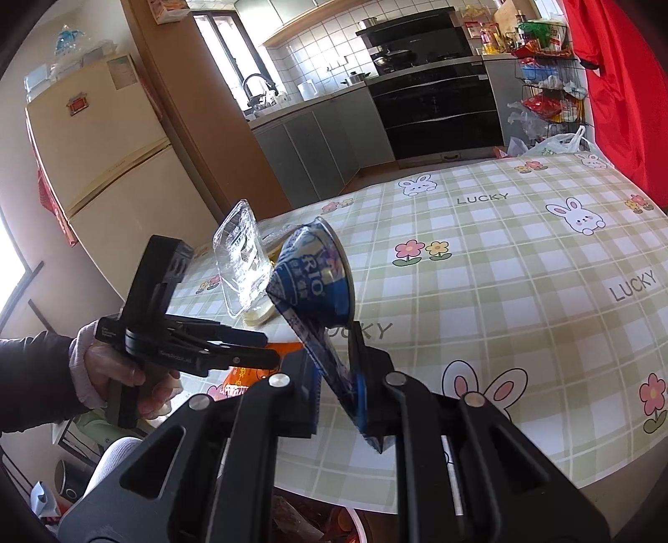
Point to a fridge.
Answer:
(103, 158)

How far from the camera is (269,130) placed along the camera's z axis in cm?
118.9

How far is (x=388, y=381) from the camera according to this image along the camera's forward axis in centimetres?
7.6

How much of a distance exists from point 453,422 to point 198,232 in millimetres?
966

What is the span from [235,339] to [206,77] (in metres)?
1.063

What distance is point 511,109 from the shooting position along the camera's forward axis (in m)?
1.018

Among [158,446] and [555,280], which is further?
[555,280]

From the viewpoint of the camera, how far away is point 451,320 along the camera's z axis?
0.742 feet

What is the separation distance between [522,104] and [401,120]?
95.9 cm

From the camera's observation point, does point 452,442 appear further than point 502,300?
No

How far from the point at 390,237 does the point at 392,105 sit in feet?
5.729

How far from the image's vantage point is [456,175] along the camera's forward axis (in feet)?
1.510

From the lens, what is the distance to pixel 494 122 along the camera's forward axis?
4.475 ft

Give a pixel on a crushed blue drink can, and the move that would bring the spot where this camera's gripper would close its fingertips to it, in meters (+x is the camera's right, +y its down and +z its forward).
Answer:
(317, 283), offset (-0.008, -0.031, -0.033)

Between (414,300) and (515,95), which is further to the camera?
(515,95)

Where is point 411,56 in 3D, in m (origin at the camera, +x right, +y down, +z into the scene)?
(0.596, -1.650, 1.433)

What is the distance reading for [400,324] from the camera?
248 mm

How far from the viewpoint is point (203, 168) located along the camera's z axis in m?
0.821

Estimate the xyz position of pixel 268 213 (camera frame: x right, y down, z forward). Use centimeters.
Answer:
(-28.9, -23.6, 108.1)
